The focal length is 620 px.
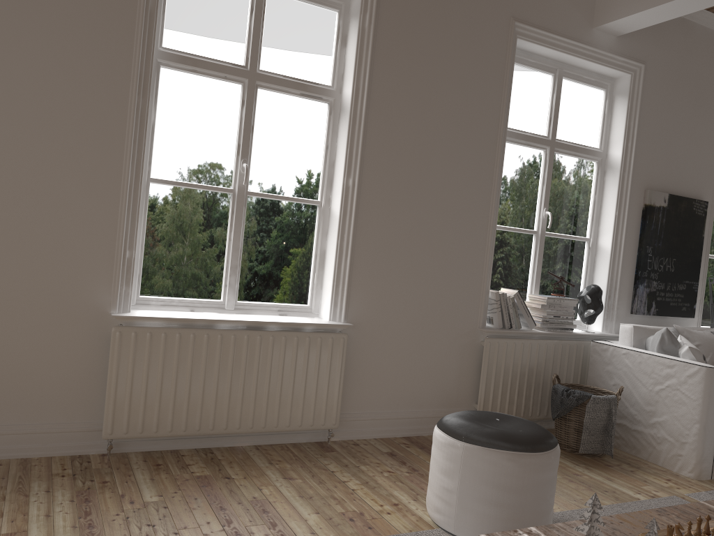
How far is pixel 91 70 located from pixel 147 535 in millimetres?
1992

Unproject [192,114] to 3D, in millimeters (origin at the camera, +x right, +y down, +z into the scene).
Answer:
(-859, -797, 3220)

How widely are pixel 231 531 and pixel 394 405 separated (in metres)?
1.55

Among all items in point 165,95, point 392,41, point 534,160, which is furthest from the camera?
point 534,160

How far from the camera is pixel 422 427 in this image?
12.3ft

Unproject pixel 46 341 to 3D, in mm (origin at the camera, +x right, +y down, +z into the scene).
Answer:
(-1406, 333, 2799)

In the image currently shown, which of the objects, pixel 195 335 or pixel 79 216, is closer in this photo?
pixel 79 216

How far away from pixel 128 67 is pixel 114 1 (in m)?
0.29

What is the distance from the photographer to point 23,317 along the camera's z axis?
2750mm

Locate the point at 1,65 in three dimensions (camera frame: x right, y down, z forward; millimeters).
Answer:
(-1519, -863, 2643)

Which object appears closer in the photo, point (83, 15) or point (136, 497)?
point (136, 497)

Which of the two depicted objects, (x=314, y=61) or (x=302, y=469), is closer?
(x=302, y=469)

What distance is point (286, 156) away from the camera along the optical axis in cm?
347

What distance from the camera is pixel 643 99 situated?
4427 millimetres

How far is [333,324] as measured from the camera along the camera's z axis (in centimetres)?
335

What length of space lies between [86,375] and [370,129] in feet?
6.35

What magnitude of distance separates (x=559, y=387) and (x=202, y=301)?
7.10 ft

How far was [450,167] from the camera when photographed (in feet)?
12.2

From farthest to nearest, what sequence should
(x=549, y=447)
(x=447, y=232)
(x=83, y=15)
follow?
1. (x=447, y=232)
2. (x=83, y=15)
3. (x=549, y=447)

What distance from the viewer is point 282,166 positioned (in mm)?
3460

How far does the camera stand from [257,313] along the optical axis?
3.42 meters

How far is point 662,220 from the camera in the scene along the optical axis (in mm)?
4552

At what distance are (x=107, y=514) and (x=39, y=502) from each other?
28cm
